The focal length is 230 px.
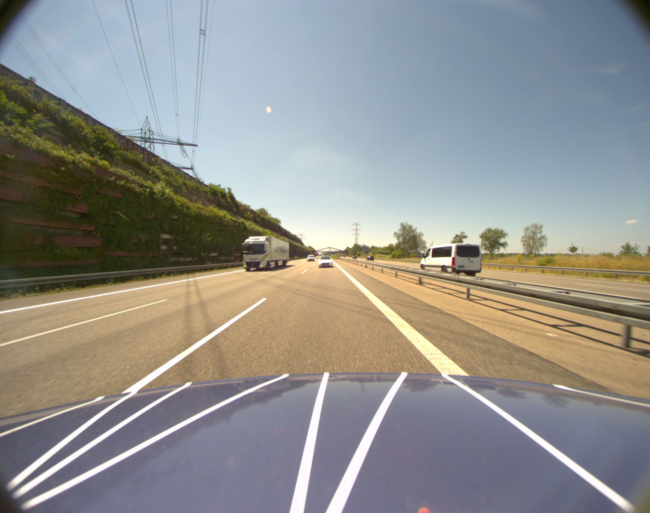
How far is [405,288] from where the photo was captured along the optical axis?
10635 millimetres

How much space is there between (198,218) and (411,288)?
29907 mm

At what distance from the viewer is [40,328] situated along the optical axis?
5798 mm

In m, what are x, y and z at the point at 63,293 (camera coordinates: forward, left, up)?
(11.66, 13.20, -1.87)

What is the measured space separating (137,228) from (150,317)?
742 inches

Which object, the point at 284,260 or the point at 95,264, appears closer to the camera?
the point at 95,264

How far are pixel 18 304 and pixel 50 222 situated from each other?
8.01 metres

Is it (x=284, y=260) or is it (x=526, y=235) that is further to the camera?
(x=526, y=235)

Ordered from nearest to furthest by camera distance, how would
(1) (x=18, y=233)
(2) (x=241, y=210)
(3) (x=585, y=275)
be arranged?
(1) (x=18, y=233), (3) (x=585, y=275), (2) (x=241, y=210)

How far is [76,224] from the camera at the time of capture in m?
15.7

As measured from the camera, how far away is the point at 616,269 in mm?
20600

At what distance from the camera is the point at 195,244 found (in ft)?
95.2

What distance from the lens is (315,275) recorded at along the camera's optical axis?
18804mm

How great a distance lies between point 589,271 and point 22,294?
3827 cm

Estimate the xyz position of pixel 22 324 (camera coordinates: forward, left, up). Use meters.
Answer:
(6.25, 8.17, -1.84)

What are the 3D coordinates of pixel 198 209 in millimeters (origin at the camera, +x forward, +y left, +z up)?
(31011, 16969, 6226)

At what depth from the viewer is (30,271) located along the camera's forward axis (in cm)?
1261

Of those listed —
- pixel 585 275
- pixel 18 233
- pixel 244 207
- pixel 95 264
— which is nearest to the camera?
pixel 18 233

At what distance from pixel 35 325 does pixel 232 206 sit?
55579 millimetres

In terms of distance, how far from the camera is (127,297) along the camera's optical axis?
10194 millimetres

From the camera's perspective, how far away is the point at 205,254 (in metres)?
31.2

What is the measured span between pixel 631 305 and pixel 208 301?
587 inches
